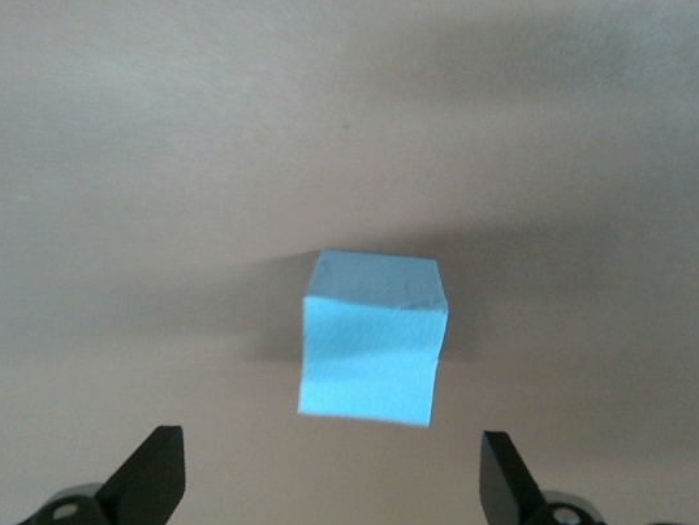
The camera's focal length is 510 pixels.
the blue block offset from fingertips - right 14mm; up 41mm; forward 52mm
